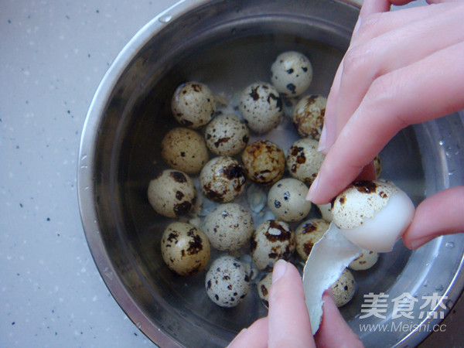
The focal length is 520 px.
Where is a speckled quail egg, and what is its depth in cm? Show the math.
Location: (373, 214)
Opposite edges: (332, 210), (411, 217)
Span in pixels = sqrt((411 - 332)**2 + (217 - 210)**2) = 79 px
Physical span ~ 3.2 cm
Depth = focal length * physical span / span in pixels = 520 * 3.2 / 79 = 21.1 cm
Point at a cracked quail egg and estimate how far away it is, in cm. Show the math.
Location: (185, 248)
Opposite edges: (170, 223), (198, 271)
Span in pixels = sqrt((198 - 170)**2 + (271 - 223)**2) = 56 px
Physical span ~ 2.8 cm
Depth = focal length * physical span / span in pixels = 520 * 2.8 / 56 = 26.0 cm
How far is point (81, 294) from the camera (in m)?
0.270
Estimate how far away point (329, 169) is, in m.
0.201
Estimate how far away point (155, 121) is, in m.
0.288
